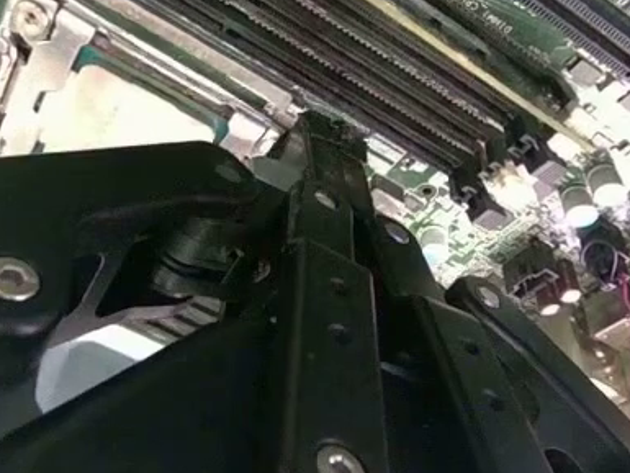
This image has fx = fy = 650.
farther one between the spot at x=247, y=429 and the spot at x=555, y=423: the spot at x=555, y=423
distance the spot at x=562, y=403 to the spot at x=436, y=283: 2.7 centimetres
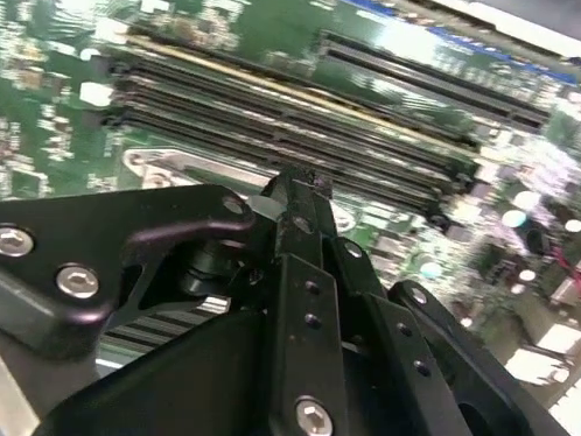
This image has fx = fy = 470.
farther one between the spot at x=428, y=124 and the spot at x=373, y=318: the spot at x=428, y=124
distance the spot at x=391, y=202 to the spot at x=230, y=63: 8.7 centimetres
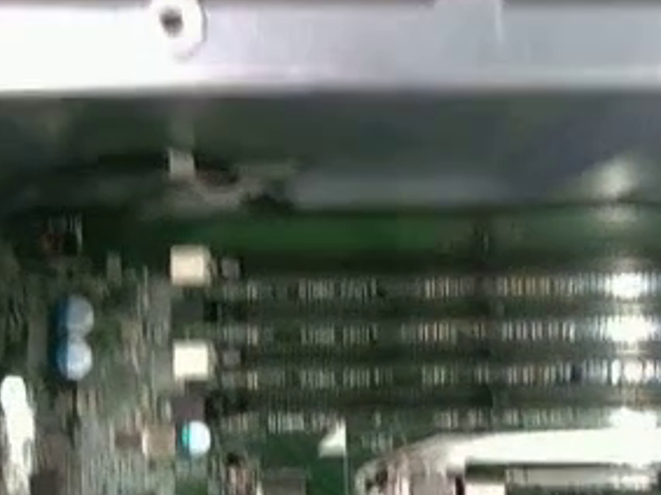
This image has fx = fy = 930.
farther one between the spot at x=286, y=43 and the spot at x=269, y=155: the spot at x=269, y=155
distance the spot at x=613, y=377 to the spot at x=510, y=437: 2.8 centimetres
